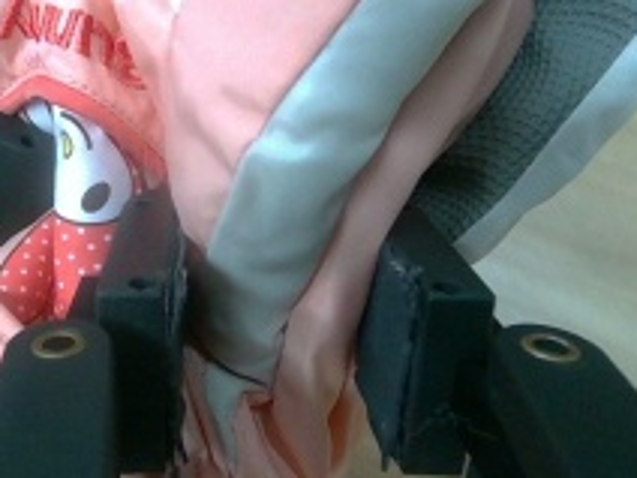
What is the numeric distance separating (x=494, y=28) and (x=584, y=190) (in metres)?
0.194

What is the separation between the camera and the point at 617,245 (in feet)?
0.826

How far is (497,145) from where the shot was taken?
106 mm

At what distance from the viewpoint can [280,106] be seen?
0.234 feet

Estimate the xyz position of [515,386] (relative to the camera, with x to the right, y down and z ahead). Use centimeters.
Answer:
(1.8, 1.4, 6.8)

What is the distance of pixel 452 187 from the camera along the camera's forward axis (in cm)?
10.8

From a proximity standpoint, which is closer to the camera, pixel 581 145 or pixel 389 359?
pixel 389 359

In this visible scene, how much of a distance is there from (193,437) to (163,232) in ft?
0.099

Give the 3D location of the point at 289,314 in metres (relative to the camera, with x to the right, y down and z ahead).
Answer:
(-0.004, 0.010, 0.089)

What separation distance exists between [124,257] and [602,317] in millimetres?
203

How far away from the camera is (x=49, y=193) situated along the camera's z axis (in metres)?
0.091

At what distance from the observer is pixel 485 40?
0.284ft

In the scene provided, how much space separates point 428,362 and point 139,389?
3.2cm

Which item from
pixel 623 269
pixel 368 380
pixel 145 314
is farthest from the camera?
pixel 623 269

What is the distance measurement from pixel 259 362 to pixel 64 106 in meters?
0.044

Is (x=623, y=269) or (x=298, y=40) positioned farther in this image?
(x=623, y=269)

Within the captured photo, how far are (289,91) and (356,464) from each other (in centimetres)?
18.4

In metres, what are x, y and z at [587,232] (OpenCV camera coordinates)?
(0.095, -0.003, 0.256)

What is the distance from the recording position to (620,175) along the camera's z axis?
265 mm

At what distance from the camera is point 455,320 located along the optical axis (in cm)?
7.6

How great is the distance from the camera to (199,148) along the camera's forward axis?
78mm

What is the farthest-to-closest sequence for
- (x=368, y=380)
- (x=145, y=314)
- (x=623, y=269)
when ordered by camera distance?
(x=623, y=269) > (x=368, y=380) > (x=145, y=314)

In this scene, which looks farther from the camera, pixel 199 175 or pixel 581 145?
pixel 581 145
